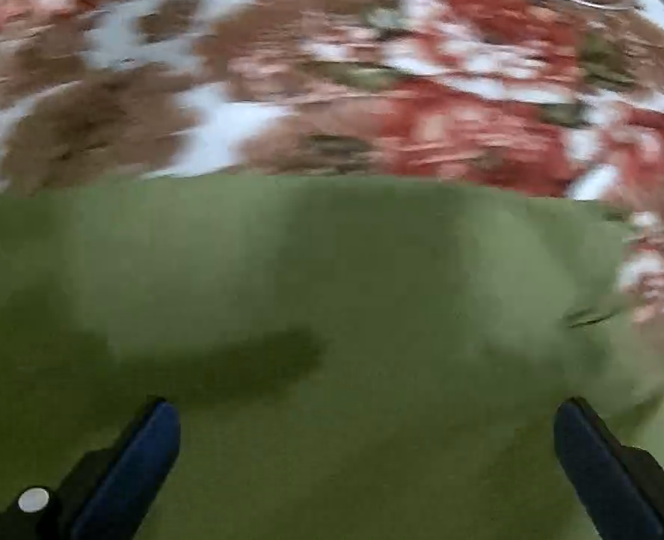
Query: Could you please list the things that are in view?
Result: The view contains a plain green fabric item, a floral-patterned fabric and the two fingers of a gripper.
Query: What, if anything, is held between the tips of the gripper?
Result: Nothing is held between them.
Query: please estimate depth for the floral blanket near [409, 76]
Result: Approximately 0.335 m.
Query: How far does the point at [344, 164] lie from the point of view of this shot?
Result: Approximately 0.292 m.
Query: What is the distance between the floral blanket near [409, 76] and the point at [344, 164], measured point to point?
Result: Approximately 0.108 m.
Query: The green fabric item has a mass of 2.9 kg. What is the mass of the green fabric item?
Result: 2.9 kg
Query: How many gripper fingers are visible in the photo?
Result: There are two gripper fingers visible.
